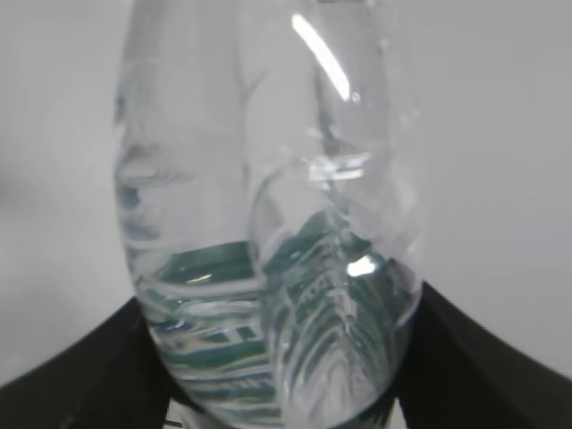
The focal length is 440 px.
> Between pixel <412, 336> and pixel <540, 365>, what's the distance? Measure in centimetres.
~2.8 centimetres
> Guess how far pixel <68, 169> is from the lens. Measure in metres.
~0.246 metres
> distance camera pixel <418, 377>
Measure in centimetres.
~9.4 centimetres
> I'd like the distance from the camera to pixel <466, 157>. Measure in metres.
~0.342 metres
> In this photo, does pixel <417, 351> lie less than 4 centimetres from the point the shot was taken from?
no
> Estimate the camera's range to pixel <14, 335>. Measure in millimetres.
~218 millimetres
